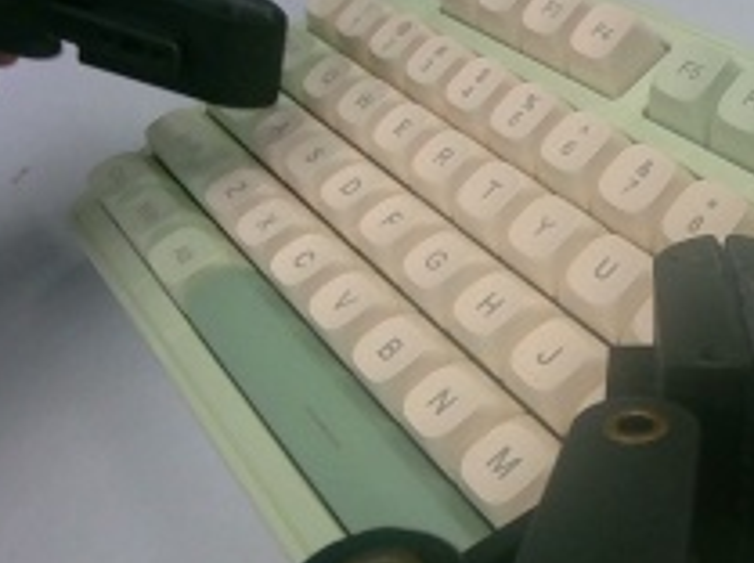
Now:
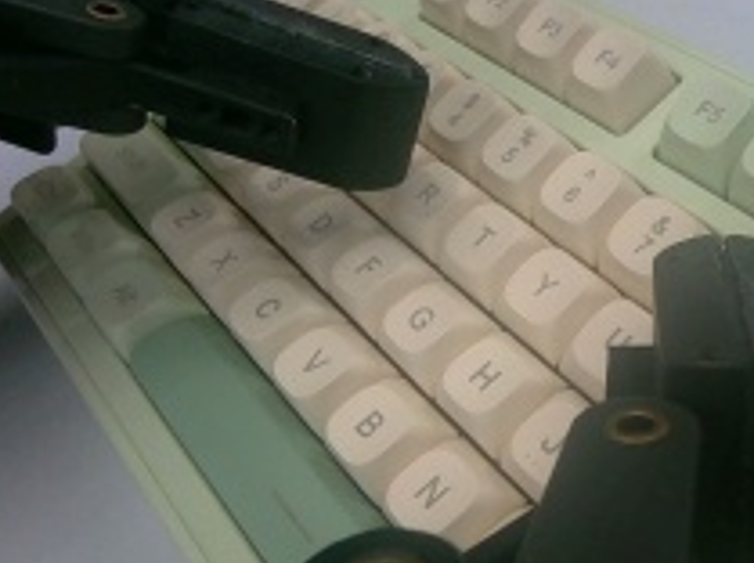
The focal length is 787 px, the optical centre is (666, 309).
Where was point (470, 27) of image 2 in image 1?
[483, 14]
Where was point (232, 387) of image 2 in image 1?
[273, 326]
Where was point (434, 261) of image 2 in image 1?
[449, 214]
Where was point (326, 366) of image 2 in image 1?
[353, 303]
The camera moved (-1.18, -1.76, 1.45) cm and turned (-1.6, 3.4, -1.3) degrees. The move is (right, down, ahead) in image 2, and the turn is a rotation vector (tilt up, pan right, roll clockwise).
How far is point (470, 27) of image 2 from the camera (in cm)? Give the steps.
Match in image 1: (483, 14)
Lens distortion: small
With the camera's turn undone = (483, 14) rotated by (1.6, -3.4, 1.3) degrees = (438, -21)
Shift in y = -21 - 27 = -48 px
Pixels from centre = -21 - 309 = -330 px
Depth = (focal length · move down - pixels from centre · move ahead) / shift = (787 · (-1.76) - (-330) · 1.45) / (-48) = (-1385.12 - (-478.5)) / (-48) = -906.62 / (-48) = 18.9 cm
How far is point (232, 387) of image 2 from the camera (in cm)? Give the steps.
Match in image 1: (273, 326)
Lens distortion: small
With the camera's turn undone = (273, 326) rotated by (1.6, -3.4, 1.3) degrees = (213, 294)
Shift in y = 294 - 387 = -93 px
Pixels from centre = 294 - 309 = -15 px
Depth = (focal length · move down - pixels from centre · move ahead) / shift = (787 · (-1.76) - (-15) · 1.45) / (-93) = (-1385.12 - (-21.75)) / (-93) = -1363.37 / (-93) = 14.7 cm
